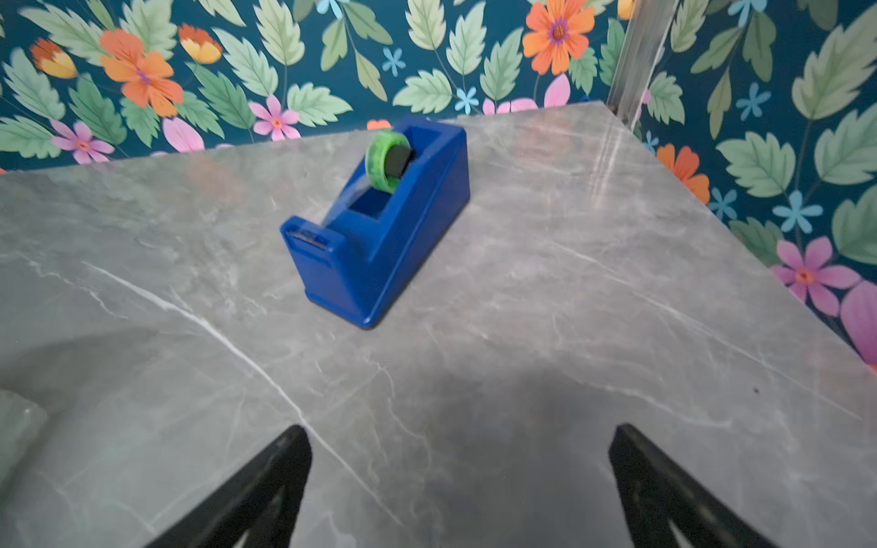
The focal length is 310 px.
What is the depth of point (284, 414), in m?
0.179
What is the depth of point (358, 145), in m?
0.382
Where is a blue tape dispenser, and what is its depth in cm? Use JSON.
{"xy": [379, 227], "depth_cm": 20.0}
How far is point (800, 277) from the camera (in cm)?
24.5
